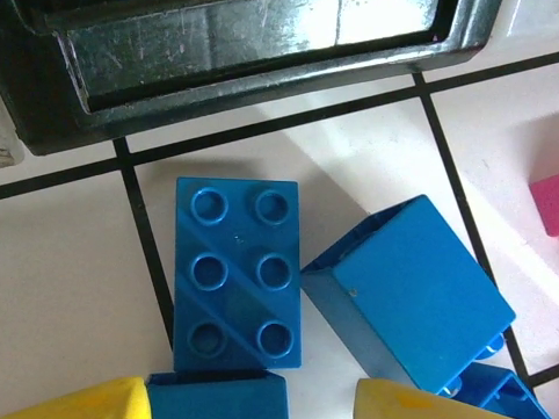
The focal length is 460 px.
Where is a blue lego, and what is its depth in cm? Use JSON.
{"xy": [237, 295], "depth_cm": 11.2}
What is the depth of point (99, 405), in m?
0.078
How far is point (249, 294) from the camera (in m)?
0.113
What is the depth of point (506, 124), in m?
0.155
